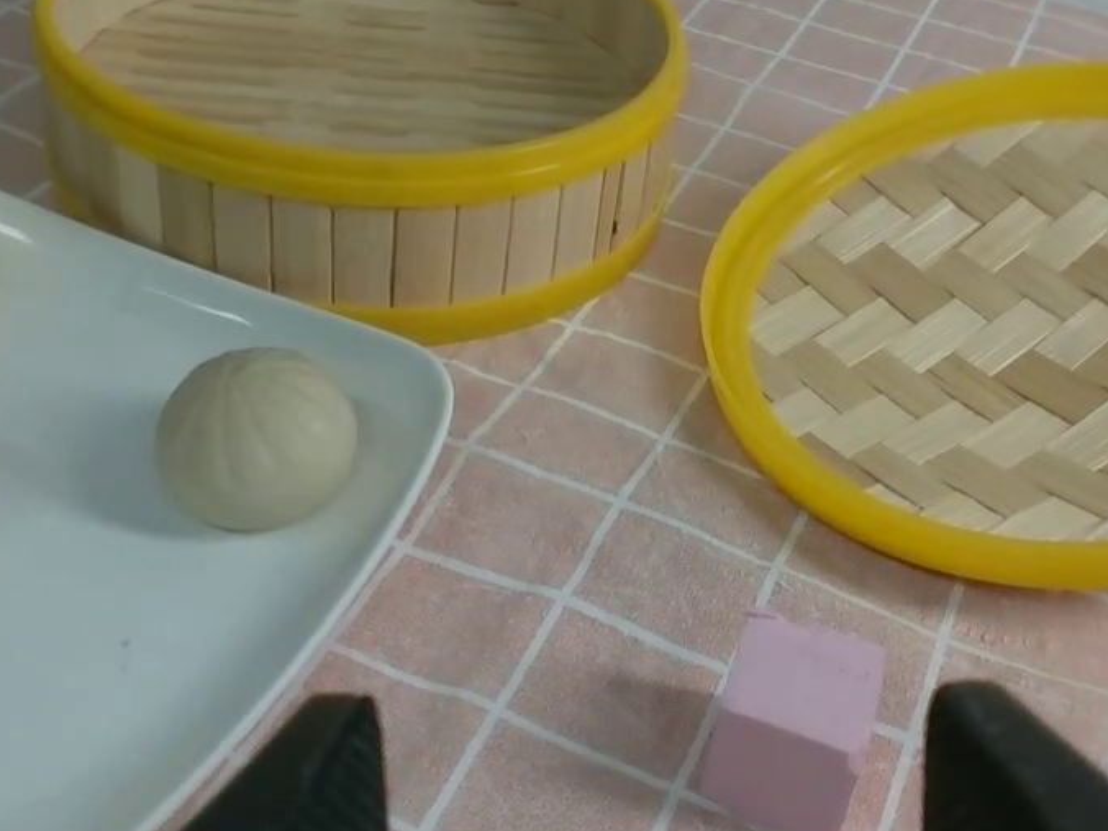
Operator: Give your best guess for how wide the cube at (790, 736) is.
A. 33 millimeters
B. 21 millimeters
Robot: A
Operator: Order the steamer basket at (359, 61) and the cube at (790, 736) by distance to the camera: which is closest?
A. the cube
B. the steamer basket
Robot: A
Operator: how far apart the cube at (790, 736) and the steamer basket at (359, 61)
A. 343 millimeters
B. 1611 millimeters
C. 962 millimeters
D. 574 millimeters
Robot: A
